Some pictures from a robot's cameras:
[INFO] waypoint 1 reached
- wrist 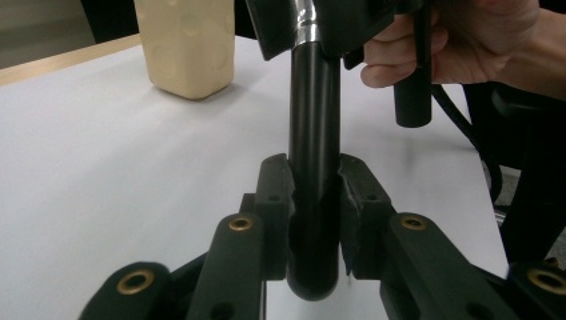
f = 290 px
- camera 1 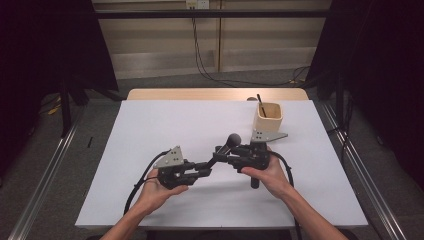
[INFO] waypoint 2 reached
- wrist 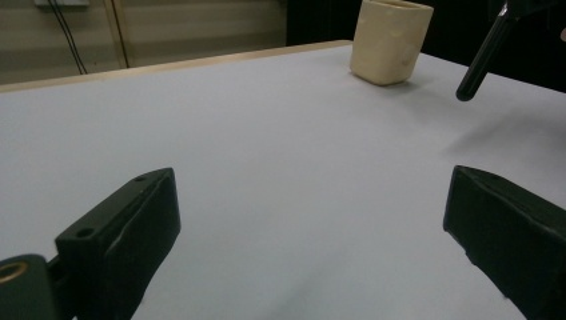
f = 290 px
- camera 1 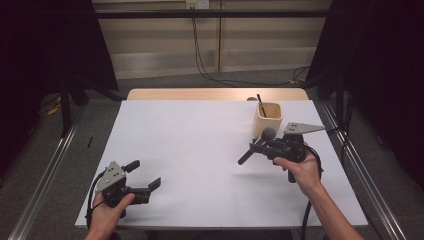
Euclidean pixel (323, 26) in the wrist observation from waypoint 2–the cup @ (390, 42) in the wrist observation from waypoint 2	103.0 cm.
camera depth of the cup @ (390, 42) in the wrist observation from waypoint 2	39.7 cm.
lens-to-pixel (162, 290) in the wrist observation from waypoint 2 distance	15.7 cm.
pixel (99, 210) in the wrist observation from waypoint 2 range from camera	6.7 cm.
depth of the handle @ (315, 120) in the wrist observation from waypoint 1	8.6 cm.
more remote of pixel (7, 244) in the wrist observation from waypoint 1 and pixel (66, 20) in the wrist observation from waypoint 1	Pixel (66, 20) in the wrist observation from waypoint 1.
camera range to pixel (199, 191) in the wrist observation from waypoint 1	21.9 cm.
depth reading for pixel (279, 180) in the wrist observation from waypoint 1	8.3 cm.
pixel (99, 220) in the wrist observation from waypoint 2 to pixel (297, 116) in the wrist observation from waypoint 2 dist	28.7 cm.
